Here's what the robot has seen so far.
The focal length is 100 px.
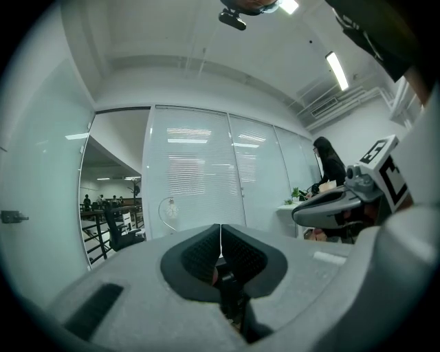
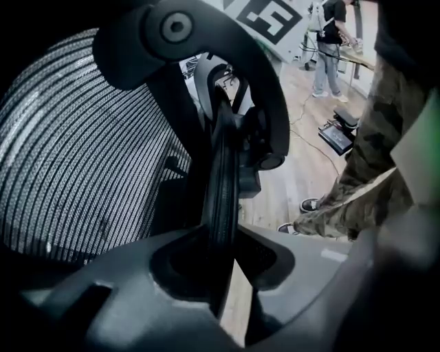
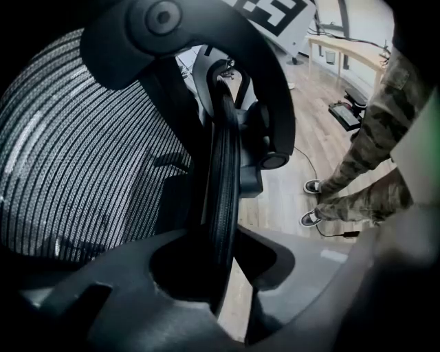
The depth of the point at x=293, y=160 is 0.81 m.
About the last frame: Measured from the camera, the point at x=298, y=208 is 0.66 m away.
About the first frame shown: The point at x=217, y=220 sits 1.08 m from the camera.
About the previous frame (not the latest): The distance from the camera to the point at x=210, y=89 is 0.12 m.
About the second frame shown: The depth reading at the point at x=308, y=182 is 0.70 m.
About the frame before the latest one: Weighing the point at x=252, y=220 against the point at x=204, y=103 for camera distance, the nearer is the point at x=204, y=103.
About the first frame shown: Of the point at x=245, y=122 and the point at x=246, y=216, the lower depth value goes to the point at x=246, y=216.
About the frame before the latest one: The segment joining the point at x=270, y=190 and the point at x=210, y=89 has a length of 0.87 m.
